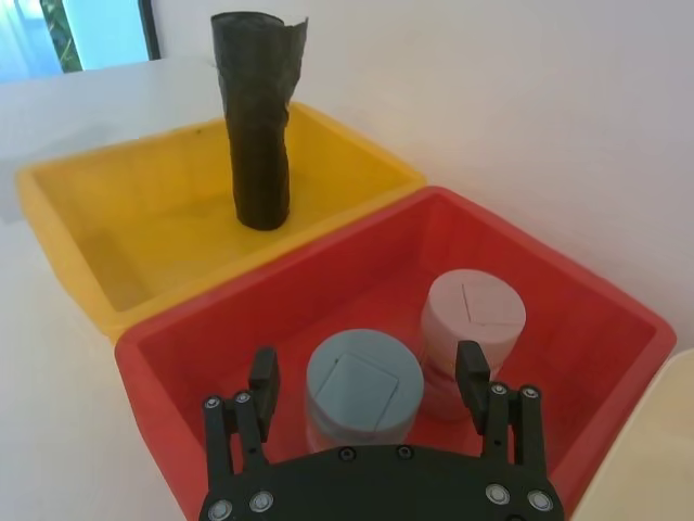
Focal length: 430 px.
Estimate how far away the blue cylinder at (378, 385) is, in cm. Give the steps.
Physical size ≈ 4.9 cm
Opposite edges: (307, 389), (423, 383)
Size in pixels = √((423 − 307)² + (389 − 383)²) = 116 px
Distance from the camera = focal length × physical size / size in pixels = 430 × 4.9 / 116 = 18.2 cm
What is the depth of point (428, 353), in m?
0.23
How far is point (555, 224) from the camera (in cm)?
34.6
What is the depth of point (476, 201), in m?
0.39
